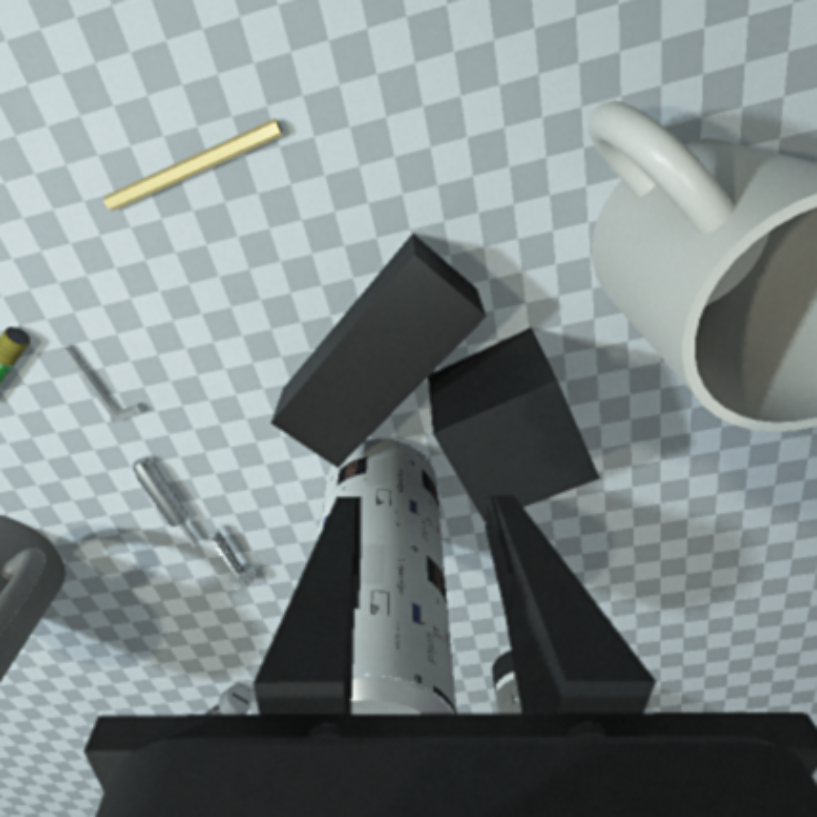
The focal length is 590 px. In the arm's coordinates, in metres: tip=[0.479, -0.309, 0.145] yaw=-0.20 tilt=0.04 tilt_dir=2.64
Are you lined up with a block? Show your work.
Block: at (378, 352)
Spot straight below the gripper: (414, 332)
Offset right in the picture: about -0.013 m
Offset up in the picture: about -0.008 m
Picture right, in the arm's axes = (cos(yaw), sin(yaw)) = (cos(-0.20), sin(-0.20)) = (0.980, -0.199)
Picture up, in the arm's axes = (-sin(yaw), cos(yaw)) = (0.199, 0.980)
Move = offset right * picture right + offset up * picture up = -0.013 * (0.980, -0.199) + (-0.008) * (0.199, 0.980) = (-0.014, -0.005) m
Target = tip + move = (0.479, -0.309) + (-0.014, -0.005) = (0.465, -0.314) m
Distance to move = sqrt((-0.014)^2 + (-0.005)^2) = 0.015 m
Lined up (within 0.02 m)? 0.015 < 0.02, so yes
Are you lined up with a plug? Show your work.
Plug: at (163, 497)
Spot straight below the gripper: (414, 332)
Offset right in the picture: about -0.120 m
Offset up in the picture: about -0.097 m
Picture right, in the arm's axes = (cos(yaw), sin(yaw)) = (cos(-0.20), sin(-0.20)) = (0.980, -0.199)
Picture up, in the arm's axes = (-sin(yaw), cos(yaw)) = (0.199, 0.980)
Move = offset right * picture right + offset up * picture up = -0.120 * (0.980, -0.199) + (-0.097) * (0.199, 0.980) = (-0.137, -0.071) m
Target = tip + move = (0.479, -0.309) + (-0.137, -0.071) = (0.342, -0.380) m
Distance to move = sqrt((-0.137)^2 + (-0.071)^2) = 0.154 m
Lined up (within 0.02 m)? 0.154 >= 0.02, so no
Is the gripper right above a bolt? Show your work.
Bolt: at (239, 571)
Spot straight below the gripper: (414, 332)
Offset right in the picture: about -0.090 m
Offset up in the picture: about -0.147 m
Picture right, in the arm's axes = (cos(yaw), sin(yaw)) = (cos(-0.20), sin(-0.20)) = (0.980, -0.199)
Picture up, in the arm's axes = (-sin(yaw), cos(yaw)) = (0.199, 0.980)
Move = offset right * picture right + offset up * picture up = -0.090 * (0.980, -0.199) + (-0.147) * (0.199, 0.980) = (-0.117, -0.126) m
Target = tip + move = (0.479, -0.309) + (-0.117, -0.126) = (0.362, -0.435) m
Distance to move = sqrt((-0.117)^2 + (-0.126)^2) = 0.172 m
Lined up (within 0.02 m)? 0.172 >= 0.02, so no
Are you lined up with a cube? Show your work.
Cube: at (508, 424)
Spot straight below the gripper: (414, 332)
Offset right in the picture: about 0.035 m
Offset up in the picture: about -0.029 m
Picture right, in the arm's axes = (cos(yaw), sin(yaw)) = (cos(-0.20), sin(-0.20)) = (0.980, -0.199)
Picture up, in the arm's axes = (-sin(yaw), cos(yaw)) = (0.199, 0.980)
Move = offset right * picture right + offset up * picture up = 0.035 * (0.980, -0.199) + (-0.029) * (0.199, 0.980) = (0.029, -0.035) m
Target = tip + move = (0.479, -0.309) + (0.029, -0.035) = (0.508, -0.344) m
Distance to move = sqrt(0.029^2 + (-0.035)^2) = 0.045 m
Lined up (within 0.02 m)? 0.045 >= 0.02, so no
